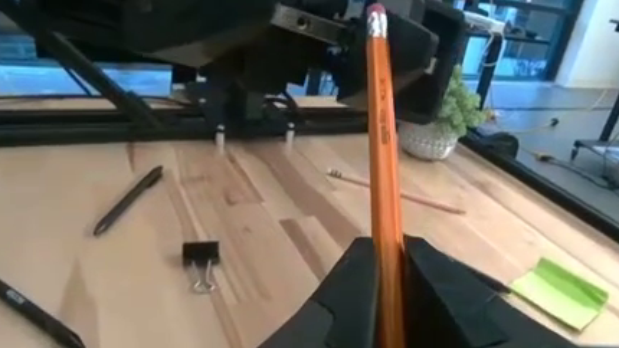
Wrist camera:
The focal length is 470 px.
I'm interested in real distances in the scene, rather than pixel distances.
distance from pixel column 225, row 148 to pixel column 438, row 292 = 59.4 centimetres
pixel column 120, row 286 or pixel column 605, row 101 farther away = pixel column 605, row 101
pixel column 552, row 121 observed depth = 372.6 centimetres
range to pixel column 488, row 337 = 6.0 centimetres
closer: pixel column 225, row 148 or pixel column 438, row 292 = pixel column 438, row 292
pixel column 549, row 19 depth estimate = 449.7 centimetres
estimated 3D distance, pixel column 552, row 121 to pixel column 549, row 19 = 141.6 centimetres
